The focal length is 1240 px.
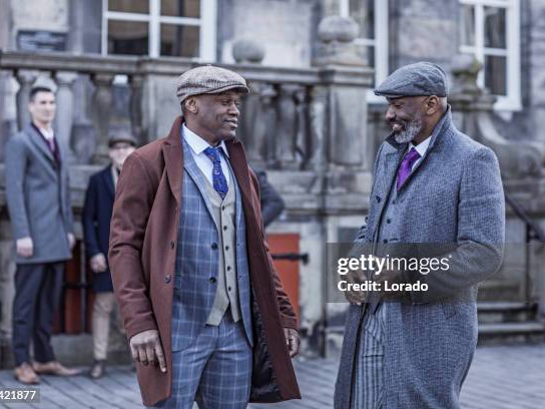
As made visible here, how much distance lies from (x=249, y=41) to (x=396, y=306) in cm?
602

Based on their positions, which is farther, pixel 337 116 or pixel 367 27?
pixel 367 27

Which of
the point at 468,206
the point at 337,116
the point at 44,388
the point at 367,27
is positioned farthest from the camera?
the point at 367,27

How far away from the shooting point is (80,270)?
30.5 ft

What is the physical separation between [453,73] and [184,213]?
842 cm

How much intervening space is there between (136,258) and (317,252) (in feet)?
18.9

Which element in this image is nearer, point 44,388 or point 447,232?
point 447,232

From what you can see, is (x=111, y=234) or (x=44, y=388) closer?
(x=111, y=234)

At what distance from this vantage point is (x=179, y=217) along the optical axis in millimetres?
4394

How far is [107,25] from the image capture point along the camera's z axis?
12.4 metres

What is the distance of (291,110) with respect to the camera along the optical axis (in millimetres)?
10086

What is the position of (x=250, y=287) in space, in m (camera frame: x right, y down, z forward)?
(-0.08, 0.30, 4.54)

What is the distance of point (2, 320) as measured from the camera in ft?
29.7

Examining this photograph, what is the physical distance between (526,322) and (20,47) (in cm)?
526

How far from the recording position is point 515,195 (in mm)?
12019

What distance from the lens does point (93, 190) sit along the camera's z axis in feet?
29.0

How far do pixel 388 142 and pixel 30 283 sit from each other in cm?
457

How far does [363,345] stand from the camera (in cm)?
438

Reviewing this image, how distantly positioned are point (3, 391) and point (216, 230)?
3.94m

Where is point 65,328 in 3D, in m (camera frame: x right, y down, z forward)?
(-1.55, 0.93, 9.30)

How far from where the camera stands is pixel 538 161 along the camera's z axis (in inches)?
477

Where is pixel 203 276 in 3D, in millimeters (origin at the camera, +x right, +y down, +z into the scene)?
(-243, 254, 4402)

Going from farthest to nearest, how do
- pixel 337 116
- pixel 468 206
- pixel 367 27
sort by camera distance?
pixel 367 27, pixel 337 116, pixel 468 206
